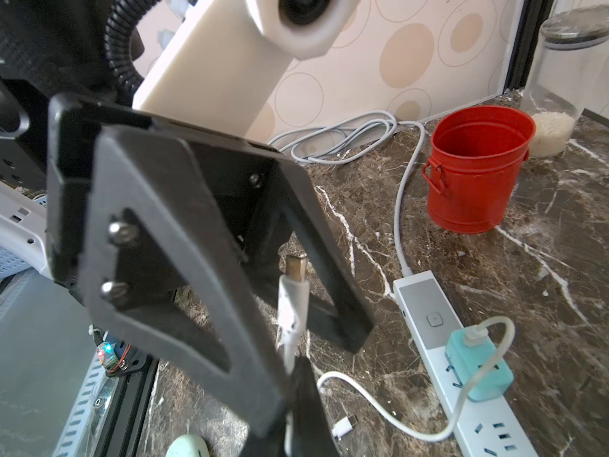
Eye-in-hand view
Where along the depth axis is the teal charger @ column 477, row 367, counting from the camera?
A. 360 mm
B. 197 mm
B.

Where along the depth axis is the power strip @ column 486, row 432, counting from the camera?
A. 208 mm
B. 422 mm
A.

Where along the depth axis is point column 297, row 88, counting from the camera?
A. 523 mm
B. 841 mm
A.

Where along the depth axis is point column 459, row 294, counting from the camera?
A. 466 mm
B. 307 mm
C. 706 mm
B.

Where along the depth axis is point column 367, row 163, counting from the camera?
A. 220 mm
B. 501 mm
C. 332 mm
B.

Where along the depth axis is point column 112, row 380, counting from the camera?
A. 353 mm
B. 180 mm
A.

